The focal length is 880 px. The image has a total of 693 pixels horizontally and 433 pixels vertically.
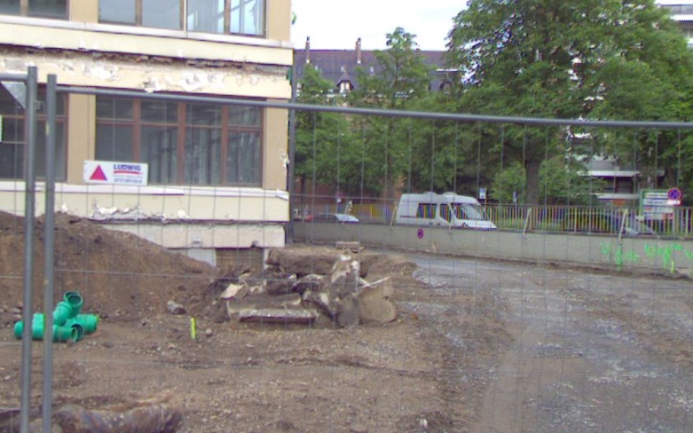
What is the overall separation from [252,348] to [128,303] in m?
3.85

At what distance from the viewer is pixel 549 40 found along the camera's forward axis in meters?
36.5

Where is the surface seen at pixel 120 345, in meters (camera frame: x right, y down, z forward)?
(-2.37, 1.31, 8.99)

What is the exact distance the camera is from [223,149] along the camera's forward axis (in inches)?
995

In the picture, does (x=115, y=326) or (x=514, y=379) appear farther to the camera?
(x=115, y=326)

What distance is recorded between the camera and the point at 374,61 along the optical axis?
45.0 m

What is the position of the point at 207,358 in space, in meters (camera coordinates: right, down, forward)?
(-1.41, 1.38, 8.74)

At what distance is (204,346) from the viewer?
955 cm

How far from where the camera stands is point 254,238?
25.6m

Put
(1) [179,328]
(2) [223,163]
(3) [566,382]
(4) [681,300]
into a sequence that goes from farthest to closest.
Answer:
1. (2) [223,163]
2. (4) [681,300]
3. (1) [179,328]
4. (3) [566,382]

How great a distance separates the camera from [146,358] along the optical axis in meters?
8.43

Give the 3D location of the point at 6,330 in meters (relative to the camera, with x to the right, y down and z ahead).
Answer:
(-4.04, 1.31, 10.00)

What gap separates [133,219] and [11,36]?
18.6ft

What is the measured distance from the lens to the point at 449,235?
1345 inches

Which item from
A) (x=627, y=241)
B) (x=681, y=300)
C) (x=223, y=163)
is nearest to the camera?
(x=681, y=300)

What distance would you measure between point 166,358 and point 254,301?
3120mm

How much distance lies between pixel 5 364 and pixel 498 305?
9687mm

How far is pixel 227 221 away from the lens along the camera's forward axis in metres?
25.1

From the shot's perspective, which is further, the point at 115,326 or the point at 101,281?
the point at 101,281

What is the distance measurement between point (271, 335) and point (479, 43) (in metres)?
25.5

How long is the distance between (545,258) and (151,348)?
73.3 ft

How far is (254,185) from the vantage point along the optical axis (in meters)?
25.8

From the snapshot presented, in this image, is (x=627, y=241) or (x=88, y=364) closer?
(x=88, y=364)
